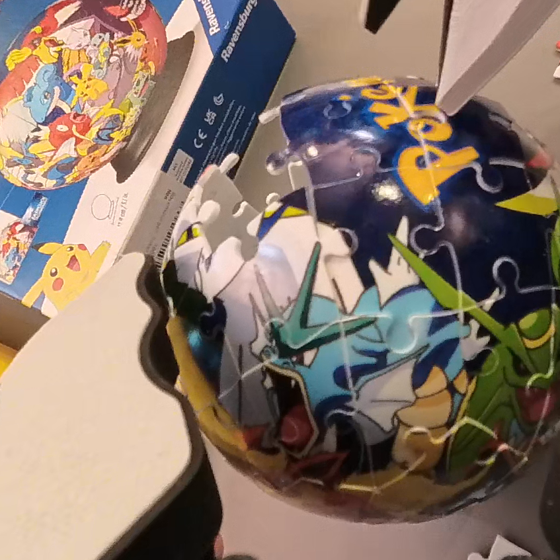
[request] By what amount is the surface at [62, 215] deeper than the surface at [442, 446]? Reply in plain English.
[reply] The depth of the surface at [62, 215] minus the depth of the surface at [442, 446] comes out to 180 mm.
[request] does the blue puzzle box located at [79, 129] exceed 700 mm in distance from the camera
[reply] No.
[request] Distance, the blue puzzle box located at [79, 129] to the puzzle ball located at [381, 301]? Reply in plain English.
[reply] Measured point to point, the blue puzzle box located at [79, 129] and the puzzle ball located at [381, 301] are 241 mm apart.
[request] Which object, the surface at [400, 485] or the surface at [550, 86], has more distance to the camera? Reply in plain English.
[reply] Depth comparison of the surface at [400, 485] and the surface at [550, 86]: the farther is the surface at [550, 86].
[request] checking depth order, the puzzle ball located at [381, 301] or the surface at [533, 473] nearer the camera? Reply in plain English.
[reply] For the puzzle ball located at [381, 301] versus the surface at [533, 473], closer to the camera is the puzzle ball located at [381, 301].
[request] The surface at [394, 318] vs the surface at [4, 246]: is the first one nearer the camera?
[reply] Yes.
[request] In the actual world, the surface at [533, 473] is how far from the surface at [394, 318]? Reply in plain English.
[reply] The actual distance between the surface at [533, 473] and the surface at [394, 318] is close to 131 mm.
